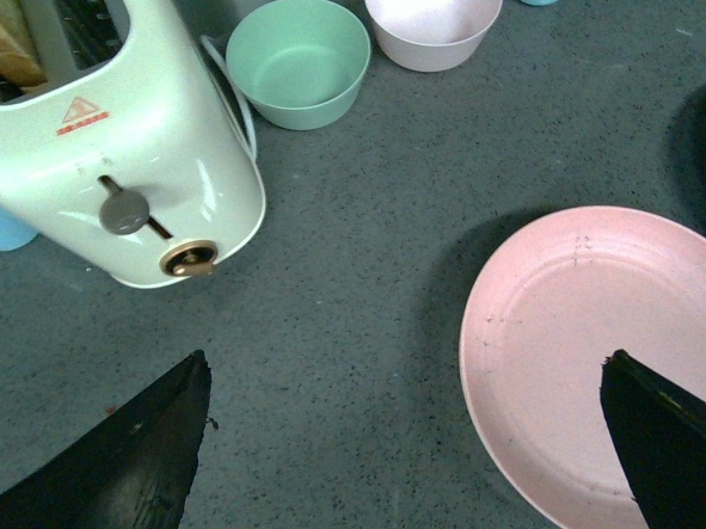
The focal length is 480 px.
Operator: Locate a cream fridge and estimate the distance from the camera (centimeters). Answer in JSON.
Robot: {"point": null, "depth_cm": null}
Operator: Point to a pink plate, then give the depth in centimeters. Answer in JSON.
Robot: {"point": [576, 321], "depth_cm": 34.1}
